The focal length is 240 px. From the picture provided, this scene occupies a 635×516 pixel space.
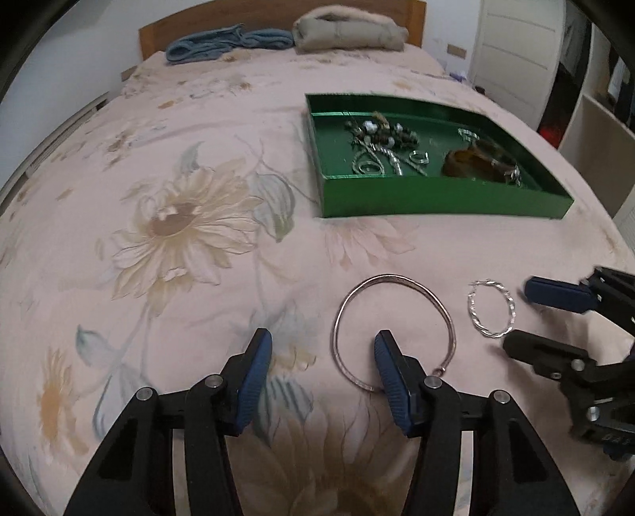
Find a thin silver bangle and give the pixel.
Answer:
[396,278]

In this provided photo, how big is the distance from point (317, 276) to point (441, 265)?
80mm

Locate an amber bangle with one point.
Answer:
[468,163]

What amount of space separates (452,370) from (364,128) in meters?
0.252

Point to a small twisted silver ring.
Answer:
(511, 308)

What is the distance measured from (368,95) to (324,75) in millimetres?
319

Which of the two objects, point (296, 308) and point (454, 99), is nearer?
point (296, 308)

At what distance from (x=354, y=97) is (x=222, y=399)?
352 millimetres

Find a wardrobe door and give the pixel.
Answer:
(516,59)

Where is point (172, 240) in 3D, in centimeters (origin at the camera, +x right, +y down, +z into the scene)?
(-10.6, -2.1, 14.8)

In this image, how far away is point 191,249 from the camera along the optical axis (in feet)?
0.474

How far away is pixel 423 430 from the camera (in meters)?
0.061

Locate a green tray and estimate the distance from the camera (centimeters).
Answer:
[436,203], 16.4 centimeters

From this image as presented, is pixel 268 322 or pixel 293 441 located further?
pixel 268 322

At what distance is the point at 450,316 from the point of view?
0.411ft

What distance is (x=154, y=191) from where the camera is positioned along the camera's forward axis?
7.21 inches

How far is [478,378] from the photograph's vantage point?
0.104m

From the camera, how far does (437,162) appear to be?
0.720 ft

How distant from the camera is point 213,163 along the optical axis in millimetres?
203

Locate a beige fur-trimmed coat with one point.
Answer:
[349,28]

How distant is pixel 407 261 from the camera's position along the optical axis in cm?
14.6

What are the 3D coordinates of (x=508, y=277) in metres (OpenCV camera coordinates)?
(0.134, 0.005, 0.140)

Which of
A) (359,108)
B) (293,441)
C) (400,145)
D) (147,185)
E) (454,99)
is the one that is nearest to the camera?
(293,441)
